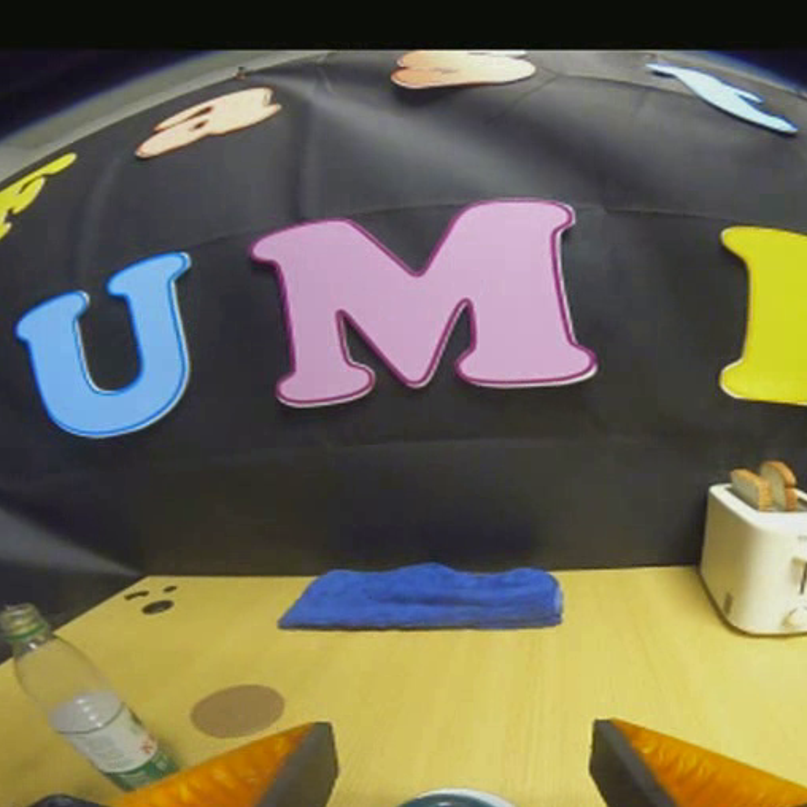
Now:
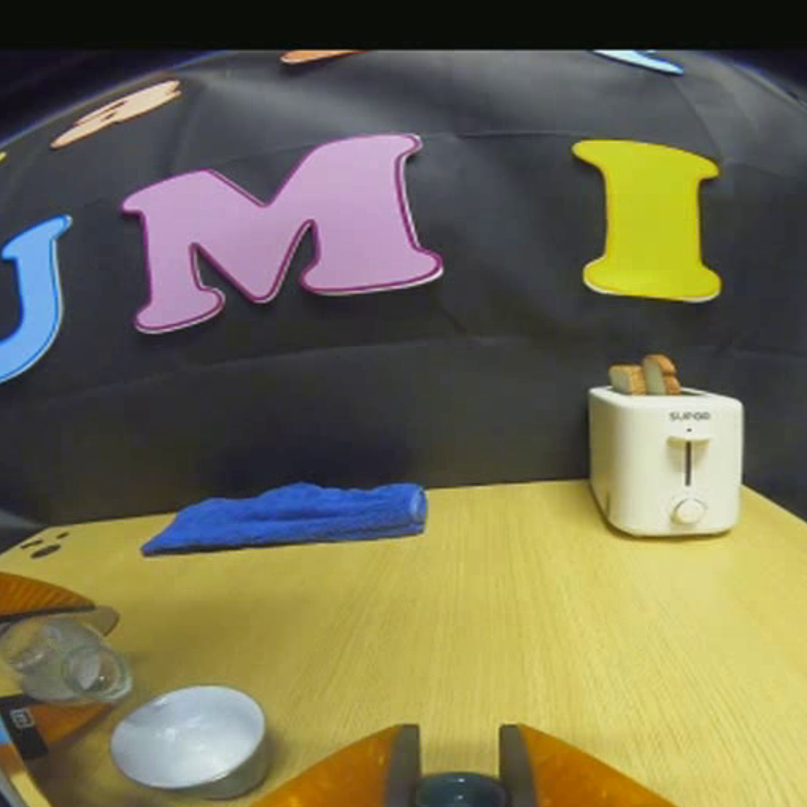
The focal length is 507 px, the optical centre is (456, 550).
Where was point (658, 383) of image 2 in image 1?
[781, 496]
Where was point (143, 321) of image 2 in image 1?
[286, 393]
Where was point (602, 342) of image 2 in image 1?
[725, 442]
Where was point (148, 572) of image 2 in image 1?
[293, 648]
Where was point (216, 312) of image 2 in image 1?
[366, 391]
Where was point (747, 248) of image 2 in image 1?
out of view
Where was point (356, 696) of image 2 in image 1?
[552, 793]
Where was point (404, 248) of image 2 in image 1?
[561, 342]
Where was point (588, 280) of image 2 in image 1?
[725, 385]
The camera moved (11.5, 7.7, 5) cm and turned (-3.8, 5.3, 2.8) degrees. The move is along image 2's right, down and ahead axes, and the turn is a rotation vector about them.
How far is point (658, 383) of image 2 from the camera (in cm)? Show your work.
Same point in image 1: (781, 496)
Lens distortion: too large to triangulate
Depth by eye ≈ 50.1 cm
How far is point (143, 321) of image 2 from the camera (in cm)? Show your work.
Same point in image 1: (286, 393)
Lens distortion: too large to triangulate
Depth by eye ≈ 50.9 cm
